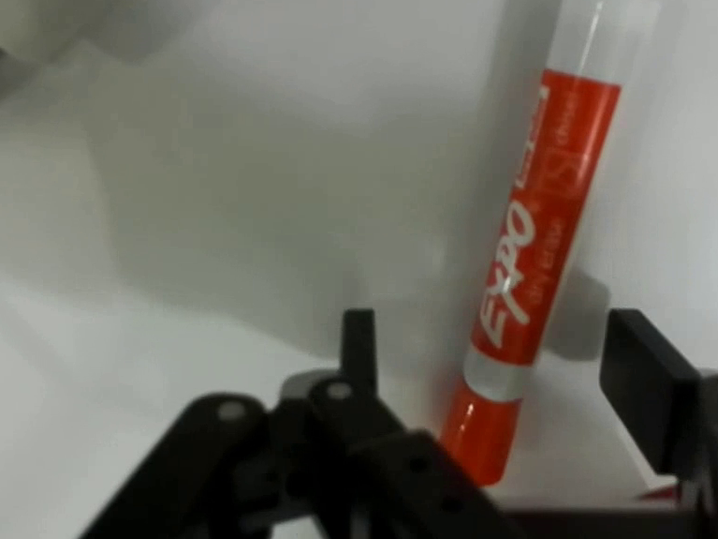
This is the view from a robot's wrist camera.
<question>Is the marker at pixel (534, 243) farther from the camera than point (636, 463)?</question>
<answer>No</answer>
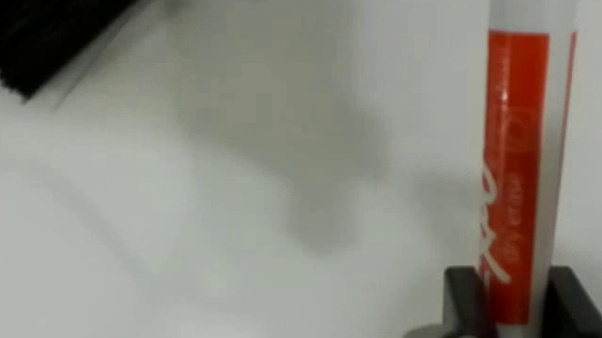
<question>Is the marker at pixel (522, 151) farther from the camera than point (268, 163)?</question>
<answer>No</answer>
